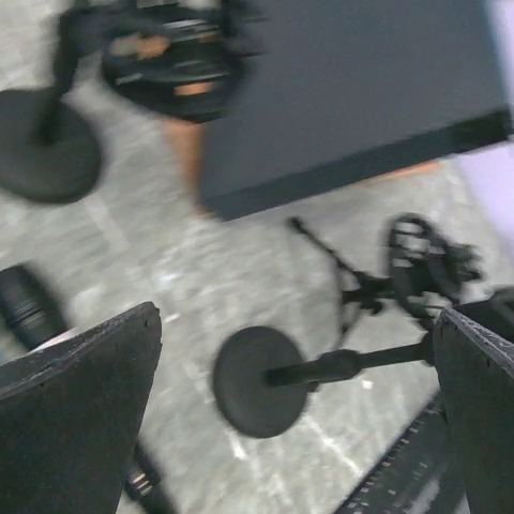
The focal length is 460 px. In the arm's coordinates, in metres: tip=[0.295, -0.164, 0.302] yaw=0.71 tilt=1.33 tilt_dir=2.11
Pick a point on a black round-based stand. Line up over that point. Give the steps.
Black round-based stand: at (47, 170)
Going straight down, the gripper lands at: (101, 393)
Offset right in the picture: about -0.079 m
Offset up in the picture: about 0.177 m
Picture right, in the arm's axes = (cos(yaw), sin(yaw)) = (cos(0.71), sin(0.71)) = (0.758, 0.652)
Picture up, in the arm's axes = (-sin(yaw), cos(yaw)) = (-0.652, 0.758)
Move = offset right * picture right + offset up * picture up = -0.079 * (0.758, 0.652) + 0.177 * (-0.652, 0.758) = (-0.175, 0.083) m
New position = tip + move = (0.295, -0.164) + (-0.175, 0.083) = (0.120, -0.081) m
Length of the move = sqrt((-0.175)^2 + 0.083^2) = 0.194 m
Lined up already (within 0.02 m)? 0.194 >= 0.02, so no
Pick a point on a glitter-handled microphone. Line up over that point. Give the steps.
Glitter-handled microphone: at (28, 307)
Going straight down, the gripper lands at: (101, 393)
Offset right in the picture: about -0.068 m
Offset up in the picture: about 0.052 m
Picture right, in the arm's axes = (cos(yaw), sin(yaw)) = (cos(0.71), sin(0.71)) = (0.758, 0.652)
Picture up, in the arm's axes = (-sin(yaw), cos(yaw)) = (-0.652, 0.758)
Move = offset right * picture right + offset up * picture up = -0.068 * (0.758, 0.652) + 0.052 * (-0.652, 0.758) = (-0.085, -0.005) m
New position = tip + move = (0.295, -0.164) + (-0.085, -0.005) = (0.210, -0.169) m
Length of the move = sqrt((-0.085)^2 + (-0.005)^2) = 0.085 m
Lined up already (within 0.02 m)? 0.085 >= 0.02, so no
